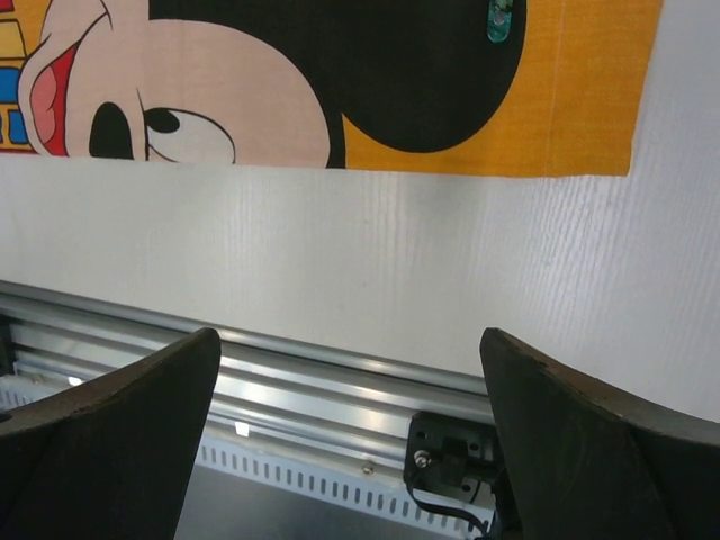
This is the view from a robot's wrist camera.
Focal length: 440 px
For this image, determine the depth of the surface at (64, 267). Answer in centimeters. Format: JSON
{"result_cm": 39.4}
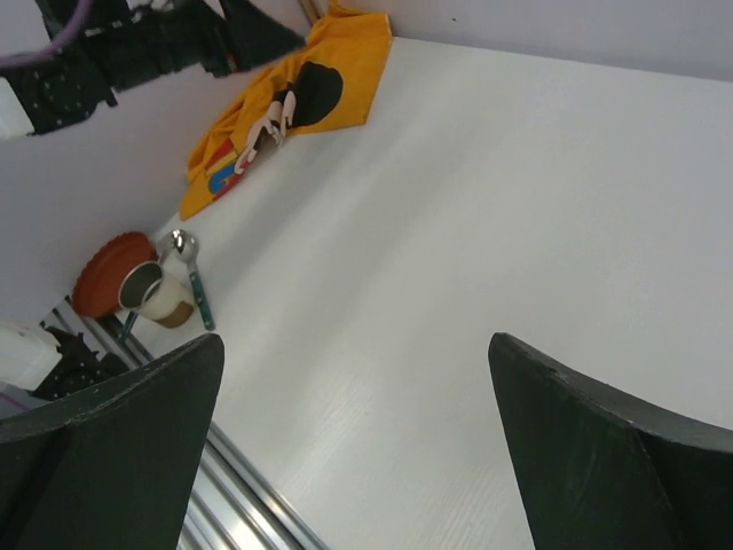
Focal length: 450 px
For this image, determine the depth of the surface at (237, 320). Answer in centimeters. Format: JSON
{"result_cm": 63.7}
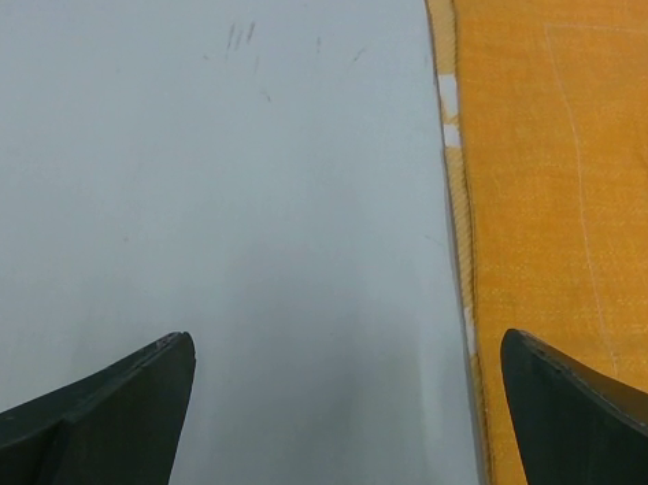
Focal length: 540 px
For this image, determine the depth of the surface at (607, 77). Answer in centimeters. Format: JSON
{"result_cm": 24.9}
